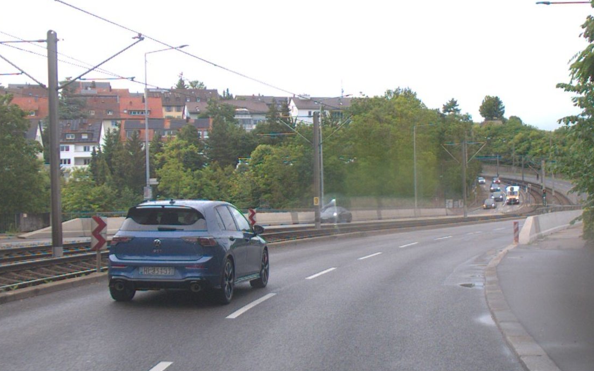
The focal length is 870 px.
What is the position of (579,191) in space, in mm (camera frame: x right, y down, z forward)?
(5902, 122, 18092)

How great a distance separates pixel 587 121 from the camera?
680 inches

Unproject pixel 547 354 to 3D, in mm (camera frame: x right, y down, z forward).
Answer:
(2446, 1570, 8417)

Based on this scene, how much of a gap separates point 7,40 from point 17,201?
25065mm

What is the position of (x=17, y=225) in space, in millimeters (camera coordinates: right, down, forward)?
(-14577, 1993, 45803)

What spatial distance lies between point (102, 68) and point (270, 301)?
9.84m

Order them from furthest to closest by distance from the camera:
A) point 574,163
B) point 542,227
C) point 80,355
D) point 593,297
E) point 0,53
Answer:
point 542,227 → point 0,53 → point 574,163 → point 593,297 → point 80,355

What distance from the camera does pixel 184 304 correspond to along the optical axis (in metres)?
12.3

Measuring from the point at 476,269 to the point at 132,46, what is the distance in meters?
10.4

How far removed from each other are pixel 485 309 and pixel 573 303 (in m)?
1.20

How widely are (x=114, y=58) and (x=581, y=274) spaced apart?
12977 mm

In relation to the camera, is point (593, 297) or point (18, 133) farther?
point (18, 133)

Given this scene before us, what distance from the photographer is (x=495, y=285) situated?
1449cm

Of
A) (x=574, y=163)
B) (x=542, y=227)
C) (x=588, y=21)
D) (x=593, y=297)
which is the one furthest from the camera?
(x=542, y=227)

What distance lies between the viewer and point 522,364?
327 inches

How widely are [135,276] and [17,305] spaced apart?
1801 mm

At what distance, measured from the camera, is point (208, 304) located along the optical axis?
1212cm

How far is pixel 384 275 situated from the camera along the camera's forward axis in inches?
692

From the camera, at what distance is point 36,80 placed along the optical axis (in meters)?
23.1

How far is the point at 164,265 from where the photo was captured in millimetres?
11462

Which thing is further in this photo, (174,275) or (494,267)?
(494,267)

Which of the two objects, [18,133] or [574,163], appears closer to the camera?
[574,163]

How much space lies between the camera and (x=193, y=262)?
37.6 feet
